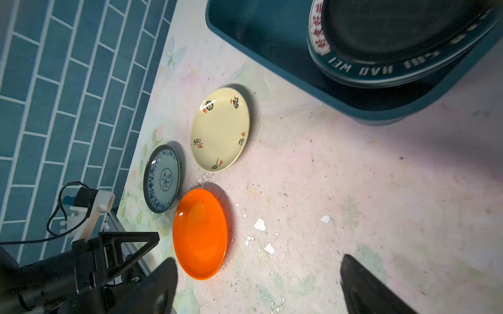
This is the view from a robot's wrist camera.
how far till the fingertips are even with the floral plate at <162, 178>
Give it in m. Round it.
About 0.31 meters, forward only.

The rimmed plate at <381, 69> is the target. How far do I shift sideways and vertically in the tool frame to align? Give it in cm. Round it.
Aligning the claw with the rimmed plate at <381, 69> in the gripper's frame takes 13 centimeters to the right and 9 centimeters up.

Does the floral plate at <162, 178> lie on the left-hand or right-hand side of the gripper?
Left, that's it.

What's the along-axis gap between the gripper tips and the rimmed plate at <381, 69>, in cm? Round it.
About 14 centimeters.

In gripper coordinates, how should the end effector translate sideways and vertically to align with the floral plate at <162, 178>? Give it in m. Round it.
The gripper should go 0.23 meters to the left and 0.14 meters down.

